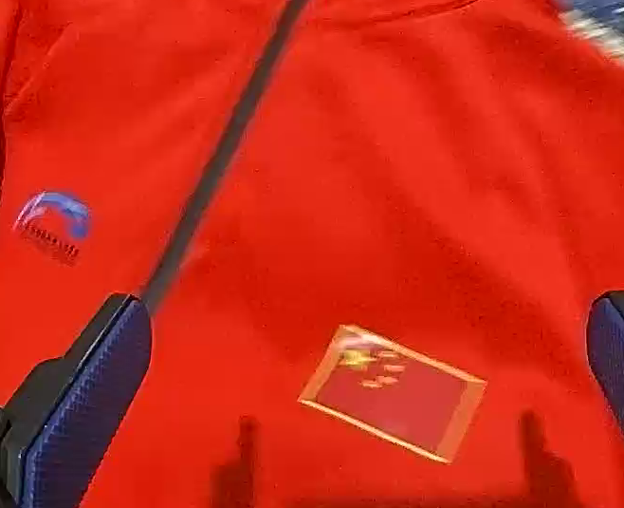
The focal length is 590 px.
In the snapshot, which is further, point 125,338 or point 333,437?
point 333,437

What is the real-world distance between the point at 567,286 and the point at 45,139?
28.1cm

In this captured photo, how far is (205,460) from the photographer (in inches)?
8.37

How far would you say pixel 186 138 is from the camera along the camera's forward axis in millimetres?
276

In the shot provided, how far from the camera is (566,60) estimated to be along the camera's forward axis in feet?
0.744

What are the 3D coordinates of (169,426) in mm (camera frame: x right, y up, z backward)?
(-57, -70, -221)

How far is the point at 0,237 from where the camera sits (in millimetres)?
296

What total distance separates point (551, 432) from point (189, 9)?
0.272m

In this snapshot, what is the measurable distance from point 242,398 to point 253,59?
0.521 feet

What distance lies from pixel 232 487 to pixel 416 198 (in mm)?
135

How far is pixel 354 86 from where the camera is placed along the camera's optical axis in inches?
9.93

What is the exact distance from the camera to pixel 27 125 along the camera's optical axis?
12.36 inches

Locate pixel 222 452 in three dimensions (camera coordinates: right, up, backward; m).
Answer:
(-0.035, -0.077, -0.213)

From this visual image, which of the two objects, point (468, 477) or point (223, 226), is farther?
point (223, 226)

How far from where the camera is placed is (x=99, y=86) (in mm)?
302

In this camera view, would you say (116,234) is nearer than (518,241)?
No

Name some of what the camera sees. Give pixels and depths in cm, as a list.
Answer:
- blue logo (54, 220): 28.9 cm
- large red zip jacket (410, 178): 23.7 cm

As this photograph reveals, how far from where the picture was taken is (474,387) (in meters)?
0.212
